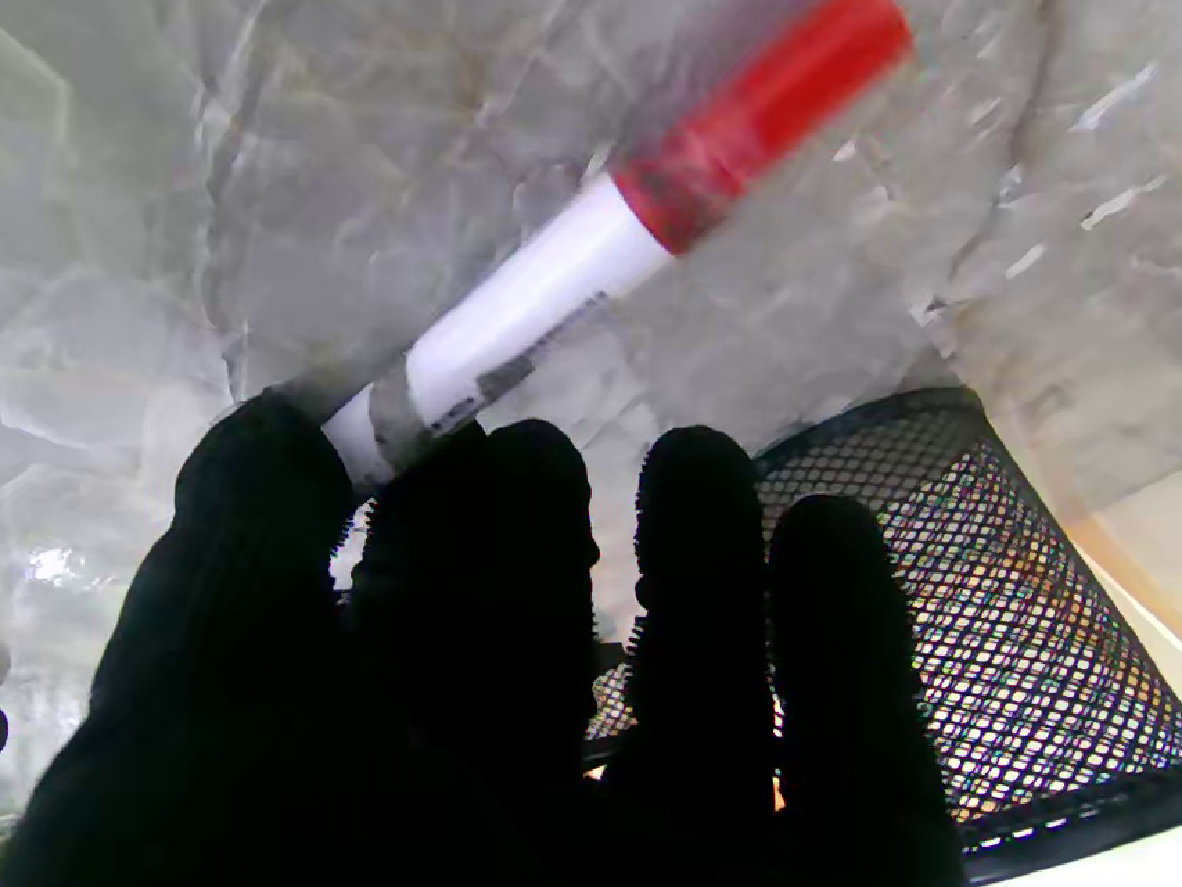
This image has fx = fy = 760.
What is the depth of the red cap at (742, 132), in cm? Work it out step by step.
True span ≈ 3.6 cm
Edges: (641, 218), (896, 5)
Span in pixels = √((896 − 641)² + (218 − 5)²) = 332 px
Depth = focal length × true span / span in pixels = 760 × 3.6 / 332 = 8.2 cm
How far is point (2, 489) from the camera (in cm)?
11.8
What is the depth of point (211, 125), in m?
0.078
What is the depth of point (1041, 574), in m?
0.169
